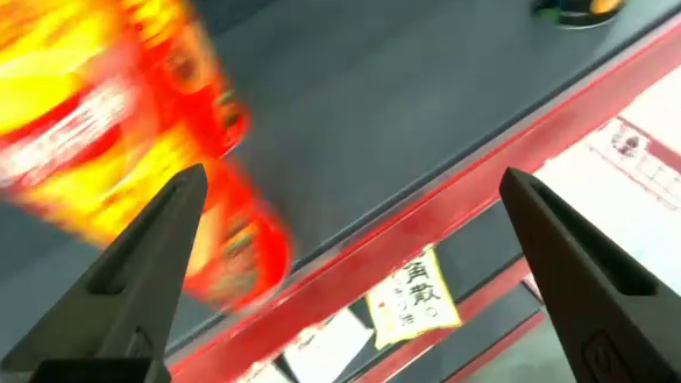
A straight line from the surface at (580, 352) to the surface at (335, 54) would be 320 mm long.
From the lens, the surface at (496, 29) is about 319 mm away.
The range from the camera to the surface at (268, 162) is 300 mm.
